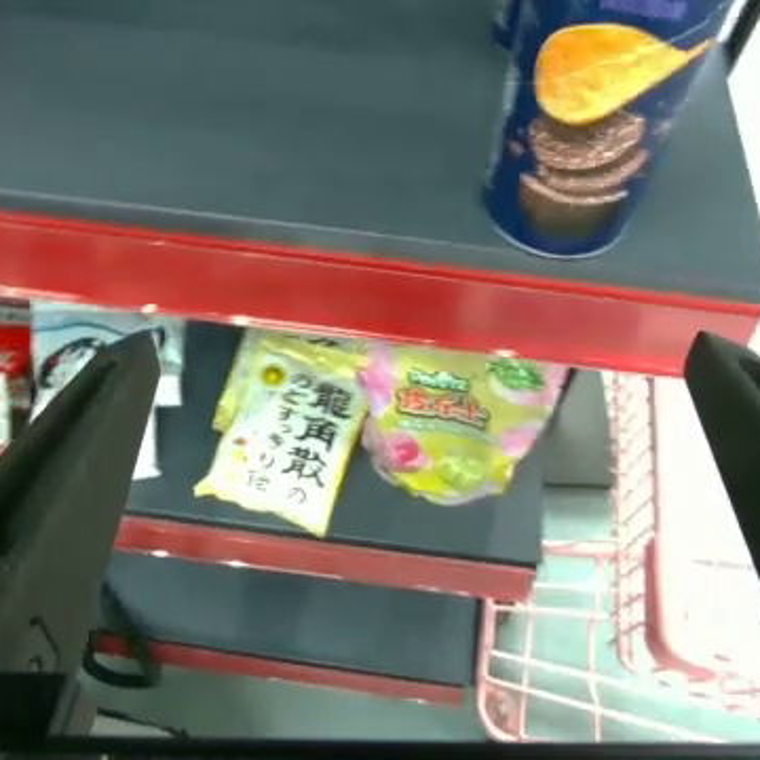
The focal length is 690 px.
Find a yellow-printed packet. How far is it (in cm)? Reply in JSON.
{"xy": [286, 450], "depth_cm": 68.0}
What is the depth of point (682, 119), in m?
0.345
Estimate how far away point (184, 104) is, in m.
0.342
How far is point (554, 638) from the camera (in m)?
1.046
